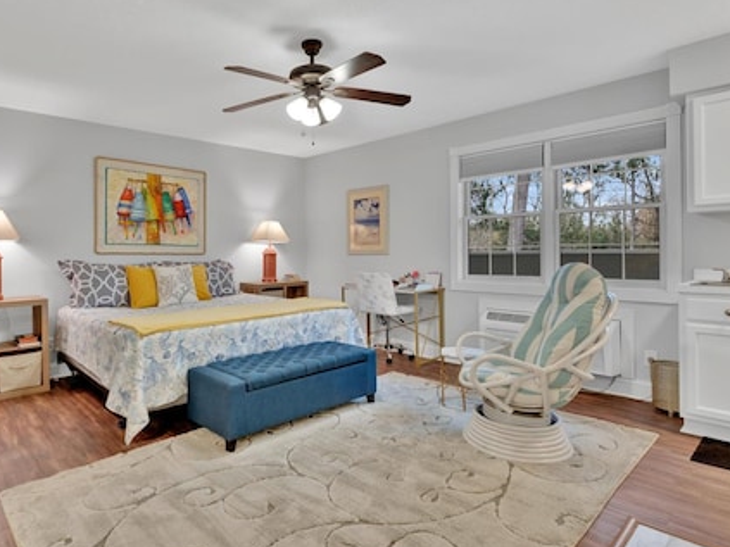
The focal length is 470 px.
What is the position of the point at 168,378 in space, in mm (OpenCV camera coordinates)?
(-1269, 669, 2936)

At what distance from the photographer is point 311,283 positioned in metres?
6.55

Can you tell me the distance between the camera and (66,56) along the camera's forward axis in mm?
2877

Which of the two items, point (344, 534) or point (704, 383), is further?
point (704, 383)

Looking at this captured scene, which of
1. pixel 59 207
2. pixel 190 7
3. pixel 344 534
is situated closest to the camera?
pixel 344 534

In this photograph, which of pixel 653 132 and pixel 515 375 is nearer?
pixel 515 375

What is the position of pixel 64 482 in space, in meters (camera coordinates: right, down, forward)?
(-1.55, 1.07, 2.32)

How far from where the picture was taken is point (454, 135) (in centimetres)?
495

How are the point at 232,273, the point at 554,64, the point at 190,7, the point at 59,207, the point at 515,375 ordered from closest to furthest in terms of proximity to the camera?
the point at 190,7, the point at 515,375, the point at 554,64, the point at 59,207, the point at 232,273

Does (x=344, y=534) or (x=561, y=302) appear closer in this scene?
(x=344, y=534)

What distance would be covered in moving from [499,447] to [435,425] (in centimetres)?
50

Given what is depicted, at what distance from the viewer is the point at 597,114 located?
161 inches

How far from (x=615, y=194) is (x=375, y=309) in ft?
7.42

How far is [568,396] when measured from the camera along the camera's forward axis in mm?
2905

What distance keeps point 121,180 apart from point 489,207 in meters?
3.75

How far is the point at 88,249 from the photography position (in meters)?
4.41

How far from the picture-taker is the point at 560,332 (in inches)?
118

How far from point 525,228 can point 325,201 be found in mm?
2662

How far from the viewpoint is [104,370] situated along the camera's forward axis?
10.4 feet

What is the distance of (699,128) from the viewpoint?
3.39m

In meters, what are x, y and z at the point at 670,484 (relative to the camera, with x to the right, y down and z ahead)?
(1.52, 1.05, 2.68)

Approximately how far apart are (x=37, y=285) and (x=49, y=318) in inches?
13.2

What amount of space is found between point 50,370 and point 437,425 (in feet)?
11.2
